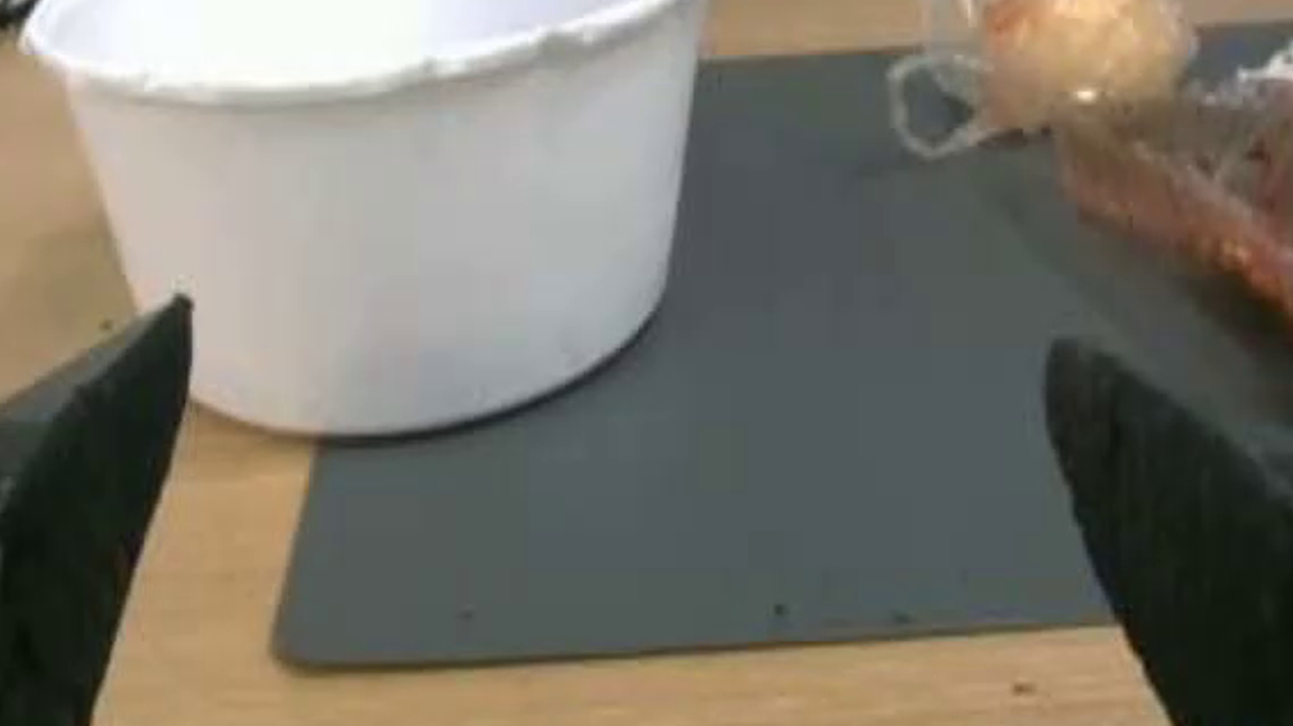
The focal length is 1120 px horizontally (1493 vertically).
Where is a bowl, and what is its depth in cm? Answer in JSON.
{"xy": [392, 147], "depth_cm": 28.6}
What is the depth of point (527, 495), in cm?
31.0
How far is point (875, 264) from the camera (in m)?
0.406
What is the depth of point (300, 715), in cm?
25.8
